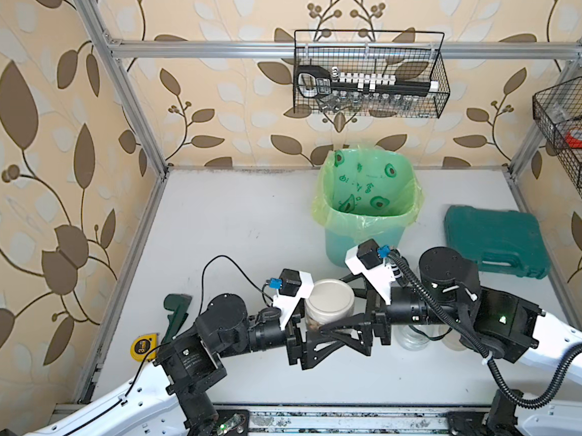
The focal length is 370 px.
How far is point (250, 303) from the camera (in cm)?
58.5
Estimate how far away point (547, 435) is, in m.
0.592
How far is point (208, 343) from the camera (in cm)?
51.0
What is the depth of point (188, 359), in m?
0.541
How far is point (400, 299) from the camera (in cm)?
54.0
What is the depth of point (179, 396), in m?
0.517
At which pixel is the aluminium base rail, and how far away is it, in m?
(240, 429), 0.747 m
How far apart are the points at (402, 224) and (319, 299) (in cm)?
28.8
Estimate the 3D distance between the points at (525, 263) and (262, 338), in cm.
71.8
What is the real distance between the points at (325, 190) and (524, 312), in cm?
45.8
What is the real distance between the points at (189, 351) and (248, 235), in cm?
52.8
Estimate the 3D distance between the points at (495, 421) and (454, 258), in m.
0.383
